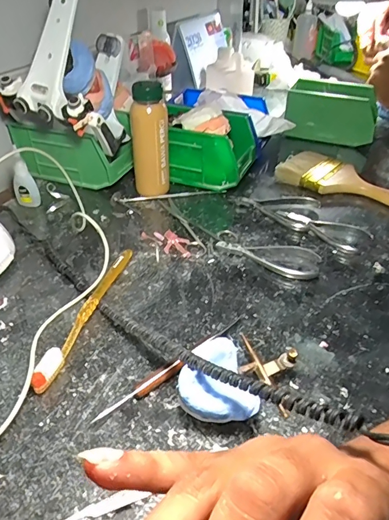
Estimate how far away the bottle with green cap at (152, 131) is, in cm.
57.4
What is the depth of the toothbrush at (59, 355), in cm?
41.2
